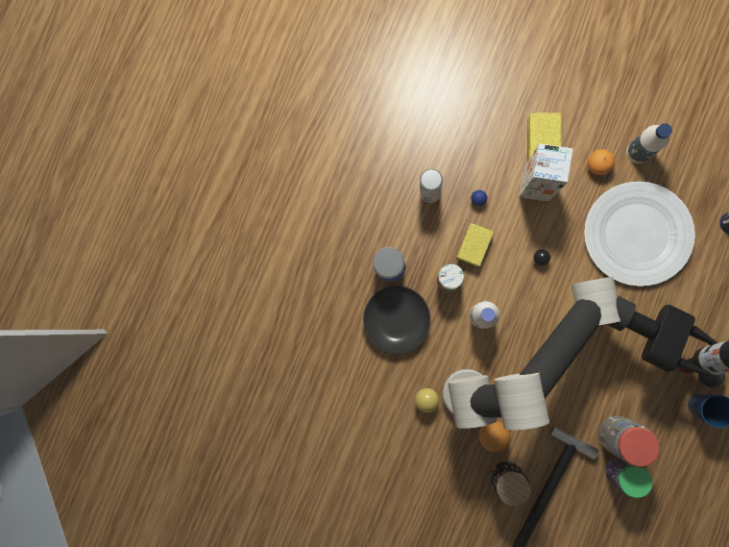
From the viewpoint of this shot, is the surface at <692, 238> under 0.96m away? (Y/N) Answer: N
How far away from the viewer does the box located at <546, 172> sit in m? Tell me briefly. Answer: 1.27m, roughly.
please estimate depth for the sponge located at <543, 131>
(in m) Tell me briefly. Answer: It's about 1.44m away.
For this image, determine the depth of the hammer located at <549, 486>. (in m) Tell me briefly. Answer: Looks like 1.38m.
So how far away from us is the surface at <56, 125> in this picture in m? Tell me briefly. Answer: It's about 1.61m away.
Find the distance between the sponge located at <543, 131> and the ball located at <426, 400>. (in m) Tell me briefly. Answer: 0.70m
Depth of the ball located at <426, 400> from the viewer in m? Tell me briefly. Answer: Maybe 1.39m.
